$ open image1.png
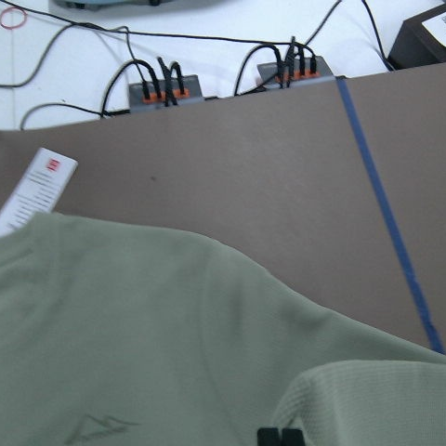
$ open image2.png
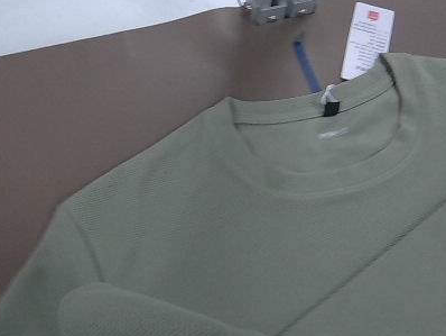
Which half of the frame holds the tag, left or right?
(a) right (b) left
a

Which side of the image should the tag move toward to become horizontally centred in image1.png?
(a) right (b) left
a

